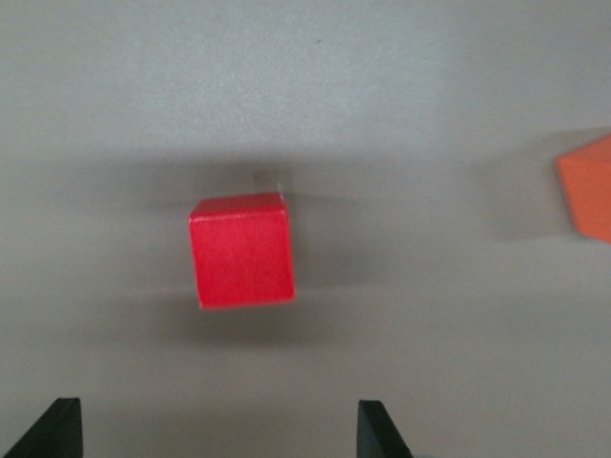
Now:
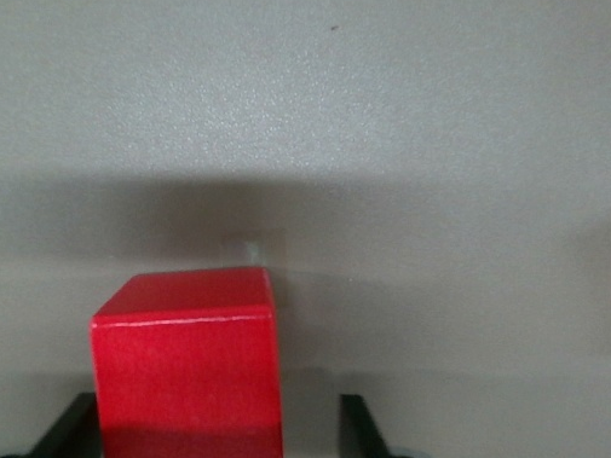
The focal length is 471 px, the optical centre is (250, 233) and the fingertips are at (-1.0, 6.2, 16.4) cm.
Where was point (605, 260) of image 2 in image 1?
[496, 181]
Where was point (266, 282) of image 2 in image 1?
[282, 198]
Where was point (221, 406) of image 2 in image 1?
[259, 261]
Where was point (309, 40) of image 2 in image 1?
[303, 49]
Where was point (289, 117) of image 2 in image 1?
[293, 98]
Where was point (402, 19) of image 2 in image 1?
[361, 33]
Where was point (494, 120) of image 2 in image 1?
[421, 94]
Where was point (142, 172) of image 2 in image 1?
[203, 136]
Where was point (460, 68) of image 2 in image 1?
[398, 62]
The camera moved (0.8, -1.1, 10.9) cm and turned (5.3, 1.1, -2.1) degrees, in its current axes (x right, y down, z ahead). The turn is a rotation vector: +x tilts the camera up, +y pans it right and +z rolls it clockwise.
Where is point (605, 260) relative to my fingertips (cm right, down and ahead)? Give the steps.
Same point in image 1: (496, 181)
Lens distortion: small
Without the rotation = (496, 181) rotated by (-5.3, -1.1, 2.1) degrees = (484, 234)
Parallax in x = 484 − 605 = -121 px
Pixels from centre = 484 − 250 = 234 px
Depth = (focal length × move right − pixels from centre × move ahead) ÷ parallax = (471 × 0.8 − 234 × 10.9) ÷ (-121) = (376.8 − 2550.6) ÷ (-121) = -2173.8 ÷ (-121) = 18.0 cm
Right of the camera ≈ 13.8 cm
Down from the camera ≈ 1.0 cm
Offset = (right, down, depth) − fingertips = (13.8, 1.0, 18.0) − (-1.0, 6.2, 16.4) = (14.8, -5.2, 1.6) cm
If I closed now, would that point be between the fingertips? no
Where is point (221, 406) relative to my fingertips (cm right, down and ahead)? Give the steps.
Same point in image 1: (259, 261)
Lens distortion: small
Without the rotation = (259, 261) rotated by (-5.3, -1.1, 2.1) degrees = (248, 305)
Parallax in y = 305 − 406 = -101 px
Pixels from centre = 305 − 233 = 72 px
Depth = (focal length × move down − pixels from centre × move ahead) ÷ parallax = (471 × (-1.1) − 72 × 10.9) ÷ (-101) = (-518.1 − 784.8) ÷ (-101) = -1302.9 ÷ (-101) = 12.9 cm
Right of the camera = (x − centre x) × depth ÷ focal length = (221 − 250) × 12.9 ÷ 471 = -0.8 cm
Down from the camera = (y − centre y) × depth ÷ focal length = (406 − 233) × 12.9 ÷ 471 = 4.7 cm
Offset = (right, down, depth) − fingertips = (-0.8, 4.7, 12.9) − (-1.0, 6.2, 16.4) = (0.2, -1.5, -3.5) cm
If I closed now, would that point be between the fingertips? maybe
